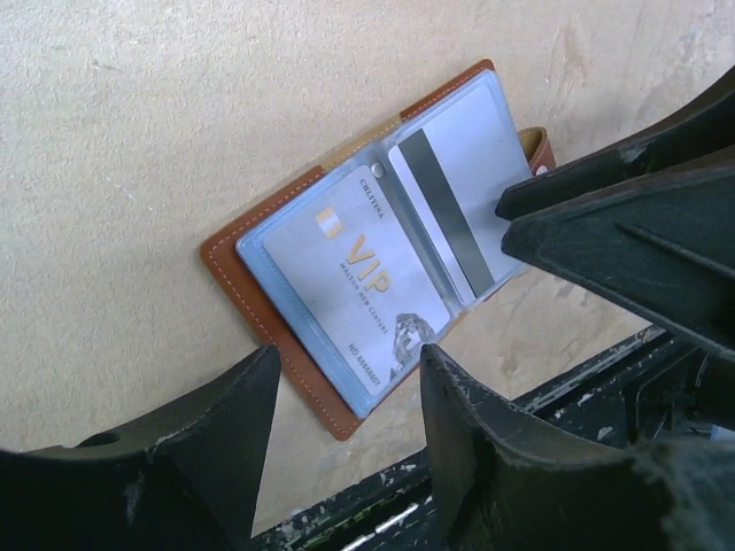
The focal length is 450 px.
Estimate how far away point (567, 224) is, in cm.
14.5
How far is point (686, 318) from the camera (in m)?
0.145
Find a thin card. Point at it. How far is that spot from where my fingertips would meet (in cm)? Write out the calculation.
Where the fingertips would meet: pixel (348, 354), depth ≈ 14.8 cm
Thin card: pixel (342, 251), depth ≈ 17.8 cm
Ahead = object depth - fingertip depth = 17.8 - 14.8 = 3.0 cm
Right of the fingertips ≈ -0.4 cm
Down from the fingertips ≈ -3.6 cm
Total distance = sqrt(ahead^2 + right^2 + down^2) = sqrt(3.0^2 + (-0.4)^2 + (-3.6)^2) = 4.7 cm
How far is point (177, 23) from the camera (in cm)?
14.4
